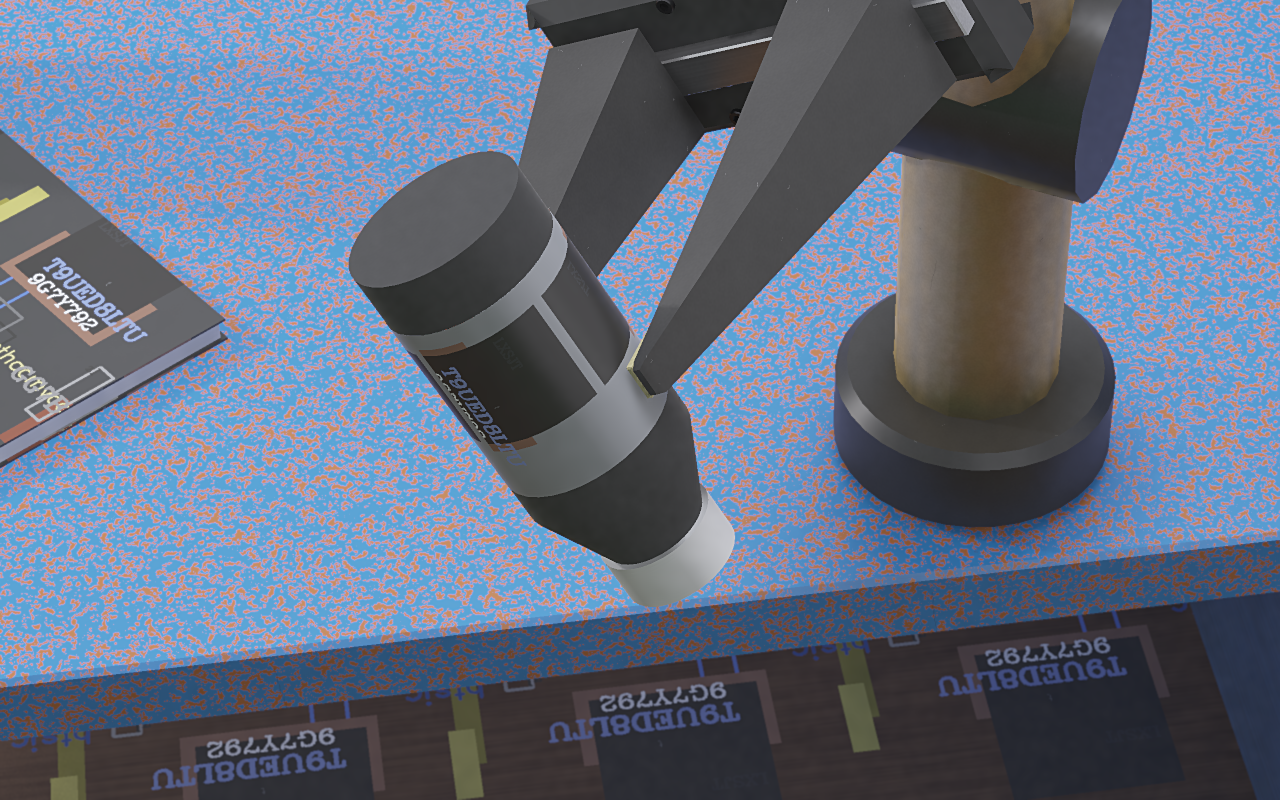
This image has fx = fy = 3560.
Nearer to camera: pixel column 105, row 2, or the bottle @ column 542, row 372?
Answer:
the bottle @ column 542, row 372
Estimate depth: pixel column 59, row 353. (in cm)
Answer:
125.7cm
The bottle @ column 542, row 372 is how far from pixel column 435, row 341, in cm?
Answer:
2.5cm
What's the z-distance of pixel column 392, row 217 from the camera, in cm?
Answer:
81.2cm
Depth-wise, pixel column 997, row 291 or pixel column 557, row 227: which comes first?
Answer:
pixel column 557, row 227
distance camera pixel column 604, row 321
(in cm)
Answer:
80.9cm
What's the z-distance of pixel column 435, row 341 from the camera, in cm?
Answer:
79.5cm
Please determine how far apart pixel column 59, row 353 and pixel column 392, row 217 are. (in cm)
Answer:
47.0cm
